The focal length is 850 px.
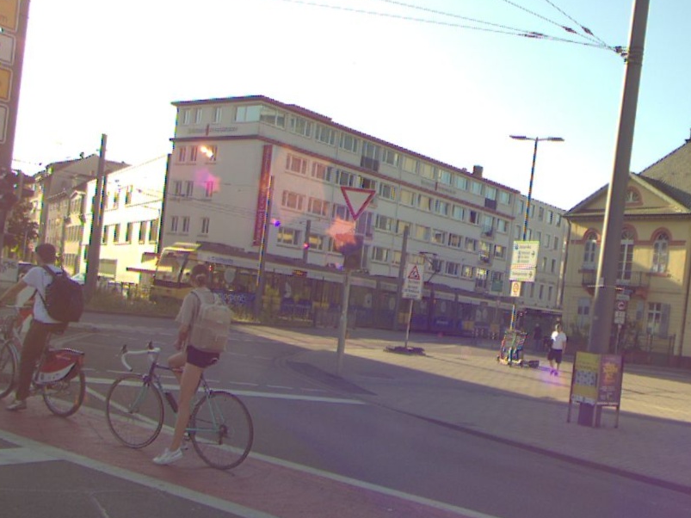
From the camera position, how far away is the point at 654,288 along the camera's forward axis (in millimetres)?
50775

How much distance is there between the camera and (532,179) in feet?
113

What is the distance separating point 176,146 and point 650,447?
210 feet

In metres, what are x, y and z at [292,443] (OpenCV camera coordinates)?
(-0.59, 2.02, 9.59)

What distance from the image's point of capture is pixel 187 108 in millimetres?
72414

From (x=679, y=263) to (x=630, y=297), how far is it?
3938 millimetres

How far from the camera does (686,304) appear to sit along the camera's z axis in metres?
49.3

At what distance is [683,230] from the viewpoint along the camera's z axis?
49.6m

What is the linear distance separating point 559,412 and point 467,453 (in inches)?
261

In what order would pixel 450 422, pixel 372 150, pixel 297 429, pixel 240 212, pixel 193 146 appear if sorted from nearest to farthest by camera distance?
pixel 297 429 < pixel 450 422 < pixel 240 212 < pixel 193 146 < pixel 372 150

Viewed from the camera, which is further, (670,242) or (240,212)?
(240,212)

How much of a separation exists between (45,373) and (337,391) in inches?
300

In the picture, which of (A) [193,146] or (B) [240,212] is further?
(A) [193,146]

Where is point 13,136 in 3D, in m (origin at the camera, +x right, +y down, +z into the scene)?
(-6.52, -2.30, 17.55)

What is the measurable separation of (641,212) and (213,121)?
116 feet

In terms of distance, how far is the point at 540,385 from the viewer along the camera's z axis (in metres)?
24.1

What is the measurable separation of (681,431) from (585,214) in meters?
42.4

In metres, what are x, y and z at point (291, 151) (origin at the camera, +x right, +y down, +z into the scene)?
(-4.18, -8.18, 69.30)

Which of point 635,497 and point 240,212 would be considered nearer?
point 635,497

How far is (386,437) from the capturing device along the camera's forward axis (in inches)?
437

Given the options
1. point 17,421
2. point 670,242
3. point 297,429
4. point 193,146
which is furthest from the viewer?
point 193,146

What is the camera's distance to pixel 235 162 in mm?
67799

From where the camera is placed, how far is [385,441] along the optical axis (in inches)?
421
